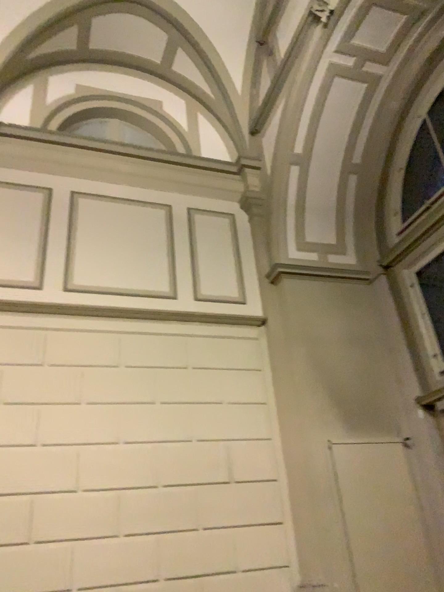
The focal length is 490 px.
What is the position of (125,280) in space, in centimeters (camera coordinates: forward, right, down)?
(498, -97, -10)

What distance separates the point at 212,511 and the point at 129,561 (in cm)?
76

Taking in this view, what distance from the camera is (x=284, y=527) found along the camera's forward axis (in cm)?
427

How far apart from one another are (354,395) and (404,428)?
1.81 ft

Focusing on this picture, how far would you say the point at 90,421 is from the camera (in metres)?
4.23

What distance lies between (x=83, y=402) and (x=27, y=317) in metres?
0.94

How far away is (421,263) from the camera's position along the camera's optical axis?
4.91 metres

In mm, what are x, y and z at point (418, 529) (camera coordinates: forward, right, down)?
(4250, 1698, 2059)

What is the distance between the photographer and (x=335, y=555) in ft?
13.4

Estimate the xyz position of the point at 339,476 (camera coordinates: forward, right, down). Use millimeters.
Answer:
(4281, 1030, 1614)

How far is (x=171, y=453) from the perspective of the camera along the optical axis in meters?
4.30

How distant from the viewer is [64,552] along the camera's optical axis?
145 inches

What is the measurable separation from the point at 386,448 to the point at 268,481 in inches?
43.6

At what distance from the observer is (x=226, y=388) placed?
4773 millimetres

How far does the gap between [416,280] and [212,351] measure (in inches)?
85.6

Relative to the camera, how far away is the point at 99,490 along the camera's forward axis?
3.98m

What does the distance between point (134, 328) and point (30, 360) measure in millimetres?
981

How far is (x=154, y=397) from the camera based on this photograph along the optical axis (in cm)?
451
